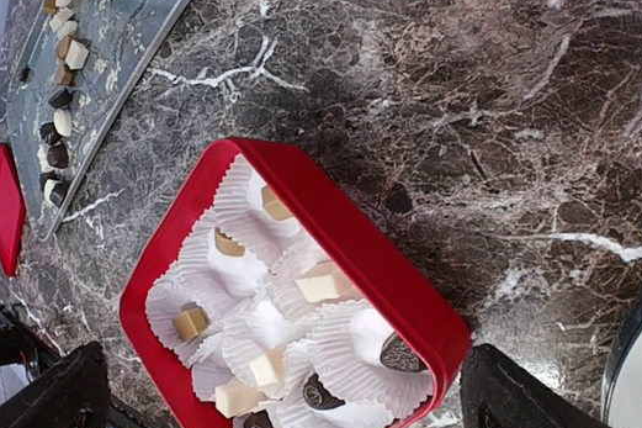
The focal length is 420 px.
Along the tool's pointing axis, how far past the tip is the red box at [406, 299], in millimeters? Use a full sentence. Moving straight along its axis, the tool tip reaches the level of the red box at [406, 299] after 79 millimeters.
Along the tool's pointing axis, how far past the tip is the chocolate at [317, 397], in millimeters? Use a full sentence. Moving straight along its axis, the tool tip reaches the level of the chocolate at [317, 397] after 85 millimeters.
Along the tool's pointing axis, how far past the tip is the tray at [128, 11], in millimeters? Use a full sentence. Moving straight along its axis, the tool tip reaches the level of the tray at [128, 11] after 362 millimeters.
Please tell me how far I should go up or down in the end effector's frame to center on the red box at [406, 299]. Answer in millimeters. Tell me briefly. The gripper should go 53 millimeters down.
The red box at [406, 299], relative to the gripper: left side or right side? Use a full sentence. To center on the red box at [406, 299], the arm must translate right.
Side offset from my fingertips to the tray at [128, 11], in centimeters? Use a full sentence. Relative to the jaws, the side-to-side position of the tray at [128, 11] is 16.0 centimeters to the left.
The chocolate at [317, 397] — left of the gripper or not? No.
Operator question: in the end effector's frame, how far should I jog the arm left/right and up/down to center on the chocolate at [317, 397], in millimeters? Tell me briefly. You'd move 21 millimeters to the right and 144 millimeters down.
